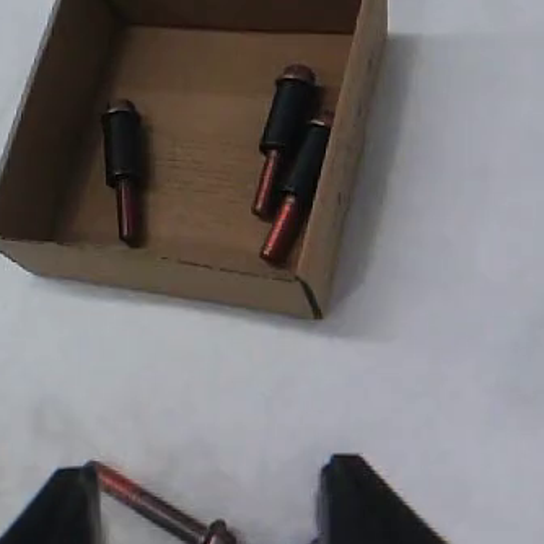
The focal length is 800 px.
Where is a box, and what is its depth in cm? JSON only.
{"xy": [194, 90], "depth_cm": 40.3}
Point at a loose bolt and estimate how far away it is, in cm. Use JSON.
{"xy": [162, 513], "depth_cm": 33.2}
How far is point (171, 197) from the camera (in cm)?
38.7
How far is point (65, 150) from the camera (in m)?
0.394
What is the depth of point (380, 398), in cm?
32.4
